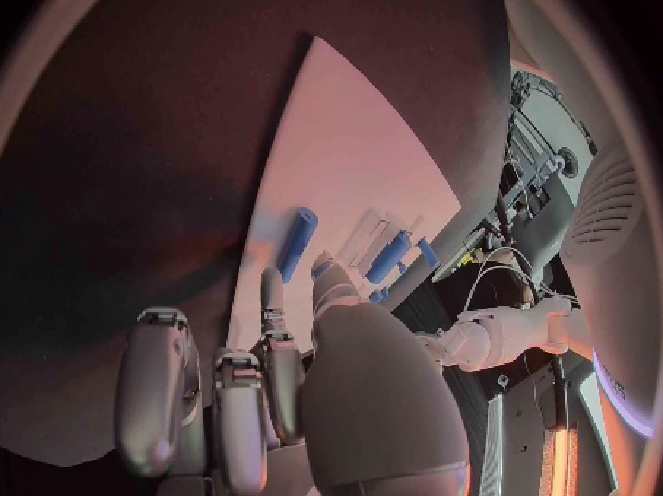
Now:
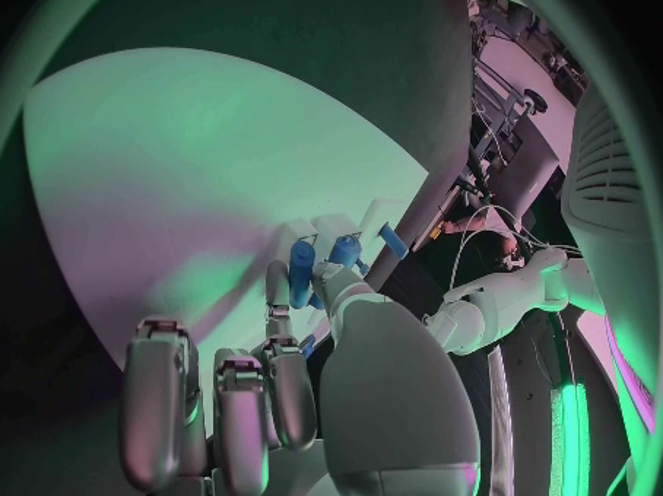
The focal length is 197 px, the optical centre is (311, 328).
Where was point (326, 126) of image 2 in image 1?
[409, 157]
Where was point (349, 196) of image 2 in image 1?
[406, 206]
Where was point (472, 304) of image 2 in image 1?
[481, 326]
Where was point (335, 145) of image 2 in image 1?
[410, 170]
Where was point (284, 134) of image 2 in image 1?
[390, 155]
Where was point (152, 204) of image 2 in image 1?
[327, 159]
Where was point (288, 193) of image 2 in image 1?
[379, 190]
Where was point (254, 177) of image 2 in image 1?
[370, 173]
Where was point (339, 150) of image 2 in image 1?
[411, 174]
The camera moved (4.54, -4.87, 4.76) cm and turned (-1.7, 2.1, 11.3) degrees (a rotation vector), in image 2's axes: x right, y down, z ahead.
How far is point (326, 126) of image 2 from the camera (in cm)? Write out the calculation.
In image 1: (409, 157)
Lens distortion: too large to triangulate
Depth ≈ 8.0 cm
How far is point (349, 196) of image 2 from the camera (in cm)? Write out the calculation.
In image 1: (406, 206)
Lens distortion: too large to triangulate
Depth ≈ 14.1 cm
